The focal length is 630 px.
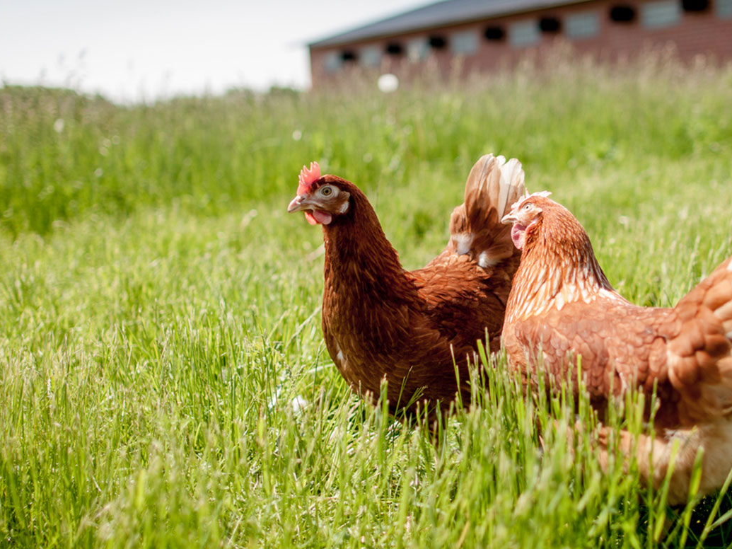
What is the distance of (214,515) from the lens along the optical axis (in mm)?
1419

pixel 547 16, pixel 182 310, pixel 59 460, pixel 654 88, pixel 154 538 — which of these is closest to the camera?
pixel 154 538

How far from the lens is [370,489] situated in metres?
1.57

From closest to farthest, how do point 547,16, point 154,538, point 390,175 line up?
point 154,538 → point 390,175 → point 547,16

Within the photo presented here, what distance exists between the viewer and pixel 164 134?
7081mm

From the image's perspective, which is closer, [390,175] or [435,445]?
[435,445]

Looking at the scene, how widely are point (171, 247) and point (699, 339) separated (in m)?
3.78

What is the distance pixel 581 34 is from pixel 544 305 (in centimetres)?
2292

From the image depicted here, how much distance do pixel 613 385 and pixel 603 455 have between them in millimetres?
177

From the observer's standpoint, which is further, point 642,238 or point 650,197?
point 650,197

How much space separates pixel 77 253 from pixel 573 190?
396 centimetres

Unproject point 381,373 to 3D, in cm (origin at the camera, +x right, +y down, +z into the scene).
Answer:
(6, 34, 216)

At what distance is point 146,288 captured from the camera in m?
3.39

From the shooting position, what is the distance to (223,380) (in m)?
2.24

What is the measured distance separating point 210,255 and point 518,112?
5.21m

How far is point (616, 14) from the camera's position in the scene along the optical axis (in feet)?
67.9

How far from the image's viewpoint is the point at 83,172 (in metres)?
6.40

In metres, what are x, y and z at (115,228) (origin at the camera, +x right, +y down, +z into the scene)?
(-1.96, -0.37, 5.36)

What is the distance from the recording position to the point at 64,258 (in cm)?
441

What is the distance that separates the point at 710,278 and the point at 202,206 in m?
5.35

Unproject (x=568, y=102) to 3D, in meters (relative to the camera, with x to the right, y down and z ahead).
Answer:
(2.90, -2.45, 8.64)

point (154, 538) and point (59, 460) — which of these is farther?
point (59, 460)

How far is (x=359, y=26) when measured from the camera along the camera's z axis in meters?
33.2
